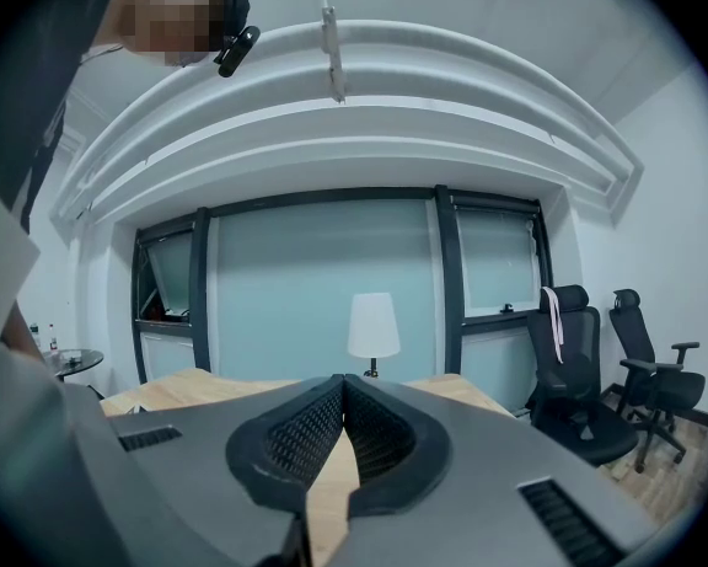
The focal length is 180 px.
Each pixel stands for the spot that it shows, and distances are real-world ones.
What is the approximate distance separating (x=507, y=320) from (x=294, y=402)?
1455 mm

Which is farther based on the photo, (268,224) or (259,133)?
(268,224)

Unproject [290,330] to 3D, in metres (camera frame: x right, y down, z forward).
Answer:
(-0.388, 0.290, 1.087)

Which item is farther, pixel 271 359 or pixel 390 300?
pixel 271 359

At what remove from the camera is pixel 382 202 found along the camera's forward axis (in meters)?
1.13

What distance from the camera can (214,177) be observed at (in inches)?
31.39

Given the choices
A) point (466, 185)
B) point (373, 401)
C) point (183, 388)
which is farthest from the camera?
point (466, 185)

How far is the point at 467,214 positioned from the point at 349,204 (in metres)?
0.80

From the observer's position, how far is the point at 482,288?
43.52 inches

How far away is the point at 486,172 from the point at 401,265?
2.491 ft

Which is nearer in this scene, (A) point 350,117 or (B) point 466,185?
(A) point 350,117

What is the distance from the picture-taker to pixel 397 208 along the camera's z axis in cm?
113.3

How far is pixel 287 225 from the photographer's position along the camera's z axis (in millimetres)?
1117

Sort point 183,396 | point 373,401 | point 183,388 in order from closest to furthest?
point 373,401
point 183,396
point 183,388

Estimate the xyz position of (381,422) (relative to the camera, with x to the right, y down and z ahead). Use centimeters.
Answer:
(1.2, 5.9, 6.8)

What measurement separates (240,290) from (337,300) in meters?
0.66

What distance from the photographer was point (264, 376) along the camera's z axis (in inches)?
42.16

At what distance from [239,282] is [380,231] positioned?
979mm

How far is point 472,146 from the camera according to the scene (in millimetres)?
838

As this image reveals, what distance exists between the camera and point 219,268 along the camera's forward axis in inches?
43.96

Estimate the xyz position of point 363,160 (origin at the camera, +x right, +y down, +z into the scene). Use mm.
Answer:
(52, -607, 820)

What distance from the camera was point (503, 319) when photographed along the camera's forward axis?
3.403 ft

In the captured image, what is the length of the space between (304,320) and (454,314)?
2.932ft
